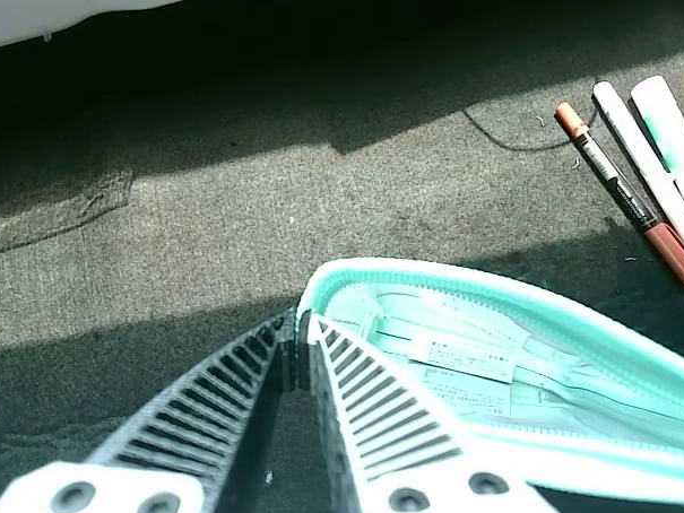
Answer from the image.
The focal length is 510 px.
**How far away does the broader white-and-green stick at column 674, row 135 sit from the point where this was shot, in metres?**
roughly 0.263 meters

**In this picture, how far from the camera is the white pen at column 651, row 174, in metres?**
roughly 0.265 meters

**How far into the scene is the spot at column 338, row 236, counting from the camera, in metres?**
roughly 0.275 meters

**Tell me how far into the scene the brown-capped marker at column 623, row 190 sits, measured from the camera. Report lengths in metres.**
roughly 0.269 meters

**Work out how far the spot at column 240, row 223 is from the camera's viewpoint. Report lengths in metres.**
roughly 0.275 meters

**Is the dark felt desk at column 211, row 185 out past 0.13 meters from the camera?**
yes

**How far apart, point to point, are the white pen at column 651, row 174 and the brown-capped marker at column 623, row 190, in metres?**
roughly 0.015 meters

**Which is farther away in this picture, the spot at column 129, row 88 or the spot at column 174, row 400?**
the spot at column 129, row 88

